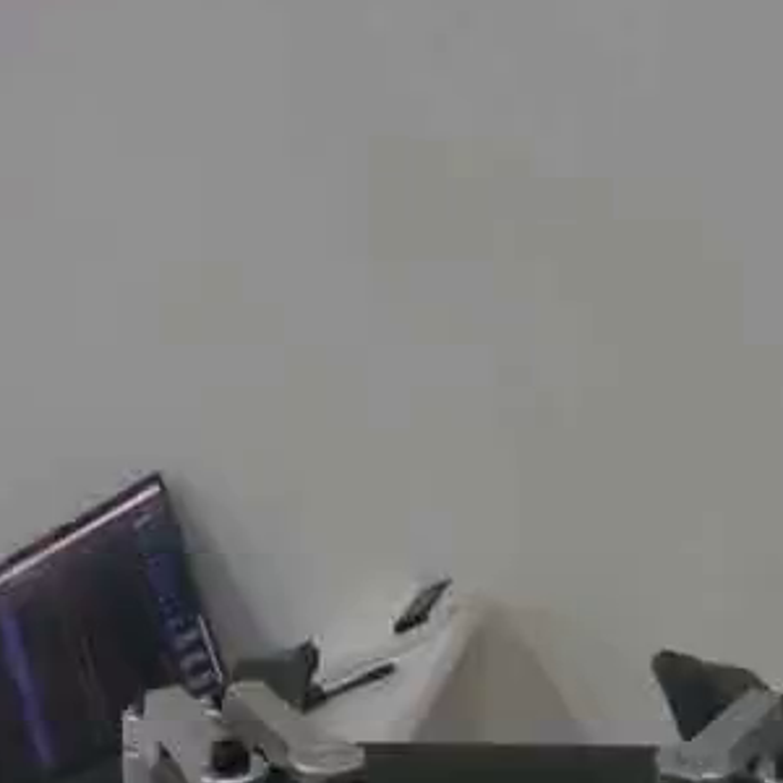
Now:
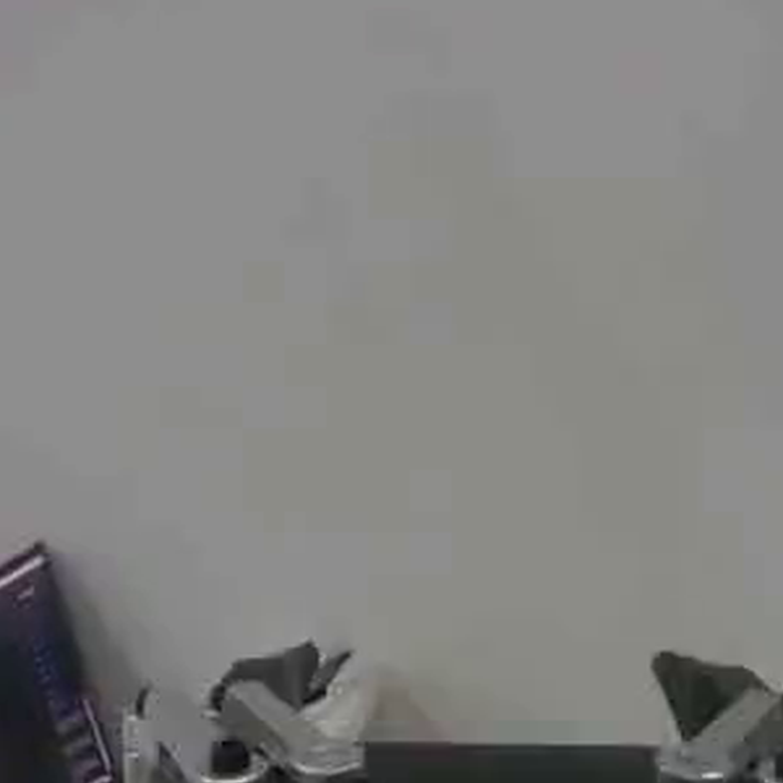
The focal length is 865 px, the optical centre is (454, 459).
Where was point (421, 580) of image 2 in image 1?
[519, 513]
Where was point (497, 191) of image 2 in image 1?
[603, 126]
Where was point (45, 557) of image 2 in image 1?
[161, 486]
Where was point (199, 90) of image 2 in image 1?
[310, 28]
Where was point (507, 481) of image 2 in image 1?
[606, 417]
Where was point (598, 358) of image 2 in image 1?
[702, 295]
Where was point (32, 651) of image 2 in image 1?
[151, 571]
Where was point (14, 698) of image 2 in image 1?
[135, 614]
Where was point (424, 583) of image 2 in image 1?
[521, 515]
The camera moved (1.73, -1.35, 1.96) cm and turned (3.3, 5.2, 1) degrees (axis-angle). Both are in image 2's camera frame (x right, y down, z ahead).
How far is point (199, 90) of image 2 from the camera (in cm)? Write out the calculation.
Same point in image 1: (310, 28)
Lens distortion: small
Corrected for the turn = (310, 28) rotated by (-3.3, -5.2, -1) degrees = (226, 84)
Shift in x = 226 − 199 = 27 px
Pixels from centre = 226 − 454 = -228 px
Depth = (focal length × move right − pixels from centre × move ahead) ÷ shift = (865 × 1.73 − (-228) × 1.96) ÷ 27 = (1496.45 − (-446.88)) ÷ 27 = 1943.33 ÷ 27 = 72.0 cm
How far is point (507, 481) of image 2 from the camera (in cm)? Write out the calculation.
Same point in image 1: (606, 417)
Lens distortion: small
Corrected for the turn = (606, 417) rotated by (-3.3, -5.2, -1) degrees = (526, 465)
Shift in x = 526 − 507 = 19 px
Pixels from centre = 526 − 454 = 72 px
Depth = (focal length × move right − pixels from centre × move ahead) ÷ shift = (865 × 1.73 − 72 × 1.96) ÷ 19 = (1496.45 − 141.12) ÷ 19 = 1355.33 ÷ 19 = 71.3 cm
